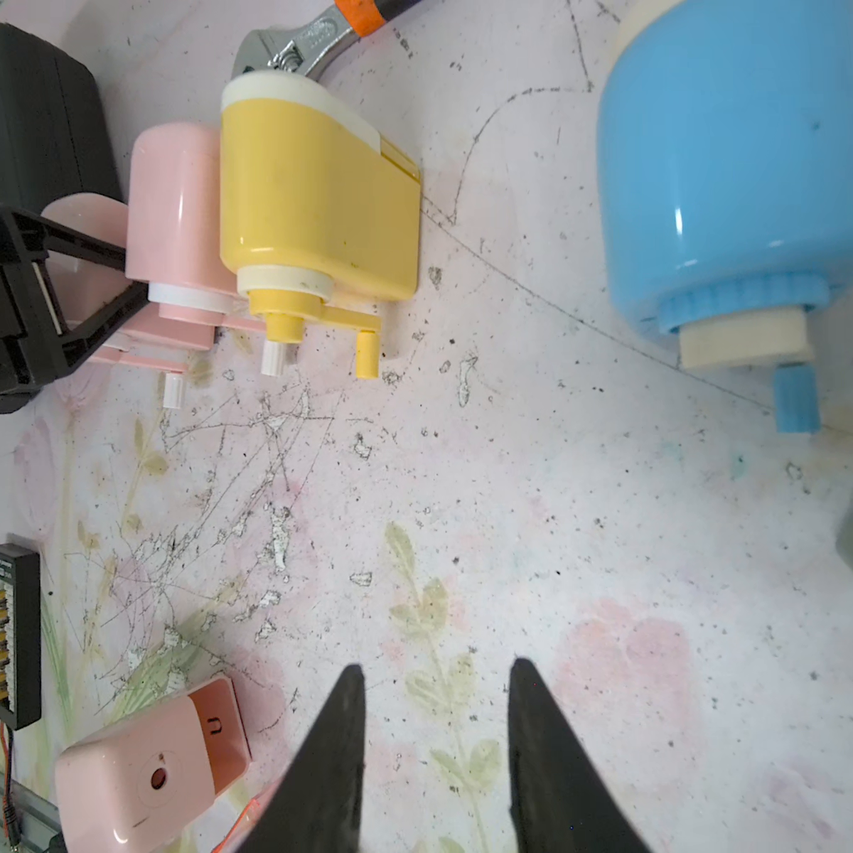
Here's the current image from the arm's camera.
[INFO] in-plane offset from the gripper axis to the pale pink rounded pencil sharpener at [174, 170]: 4.2 inches to the left, 3.3 inches up
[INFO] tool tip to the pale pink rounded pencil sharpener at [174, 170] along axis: 6.1 inches
